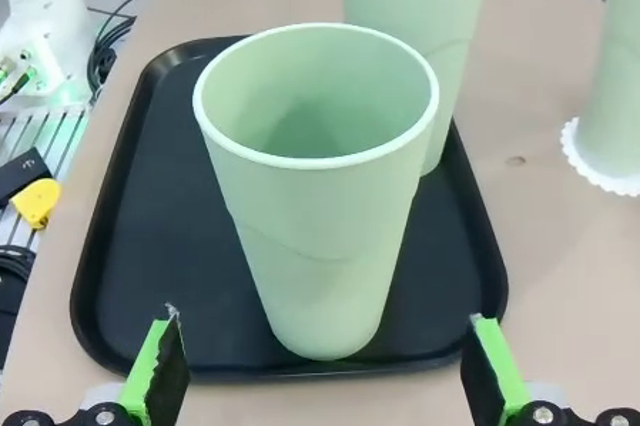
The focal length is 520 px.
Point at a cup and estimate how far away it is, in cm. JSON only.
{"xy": [317, 111], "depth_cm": 23.0}
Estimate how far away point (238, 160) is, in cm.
15.5
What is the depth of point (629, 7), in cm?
26.9
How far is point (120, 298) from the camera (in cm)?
30.1
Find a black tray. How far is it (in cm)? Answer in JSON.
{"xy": [161, 245], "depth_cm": 33.0}
